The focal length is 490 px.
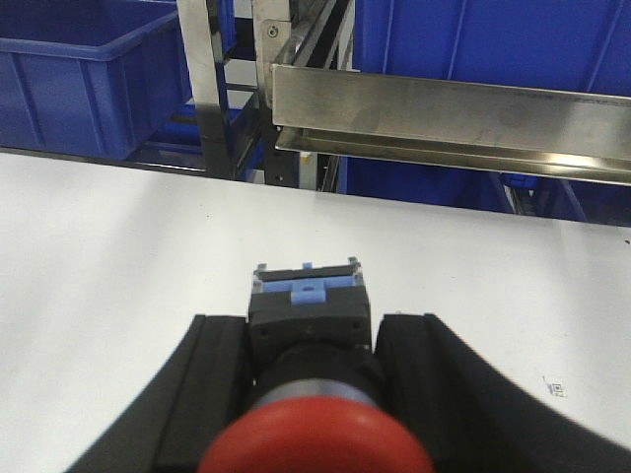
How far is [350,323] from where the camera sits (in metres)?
0.11

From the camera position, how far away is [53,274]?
0.54 meters

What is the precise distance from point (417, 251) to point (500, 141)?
0.15 meters

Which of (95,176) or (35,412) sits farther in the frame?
(95,176)

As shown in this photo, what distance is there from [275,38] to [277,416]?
617mm

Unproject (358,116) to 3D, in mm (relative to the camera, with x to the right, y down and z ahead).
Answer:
(49, -115, 539)

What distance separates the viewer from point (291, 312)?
0.11 metres

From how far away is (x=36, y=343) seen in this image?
0.48m

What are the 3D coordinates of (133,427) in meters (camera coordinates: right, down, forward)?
(-0.028, 0.033, 0.077)

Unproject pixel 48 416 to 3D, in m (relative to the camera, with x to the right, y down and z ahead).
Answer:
(-0.234, 0.173, 0.432)

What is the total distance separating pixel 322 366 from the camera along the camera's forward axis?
0.311 ft

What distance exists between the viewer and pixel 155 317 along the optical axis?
0.51 m

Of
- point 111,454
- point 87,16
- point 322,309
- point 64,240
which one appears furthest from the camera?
point 87,16

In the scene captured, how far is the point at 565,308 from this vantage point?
52.6cm

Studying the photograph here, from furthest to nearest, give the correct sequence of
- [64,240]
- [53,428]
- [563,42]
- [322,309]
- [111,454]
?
[64,240], [563,42], [53,428], [322,309], [111,454]

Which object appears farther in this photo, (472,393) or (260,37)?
(260,37)

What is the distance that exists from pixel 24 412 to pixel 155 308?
143mm

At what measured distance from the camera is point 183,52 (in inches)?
35.02

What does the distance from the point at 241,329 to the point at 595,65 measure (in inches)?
19.90

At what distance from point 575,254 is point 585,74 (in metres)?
0.21

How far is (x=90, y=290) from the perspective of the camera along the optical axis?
0.53 metres

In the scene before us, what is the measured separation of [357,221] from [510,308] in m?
0.20

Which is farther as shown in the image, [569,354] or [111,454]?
[569,354]
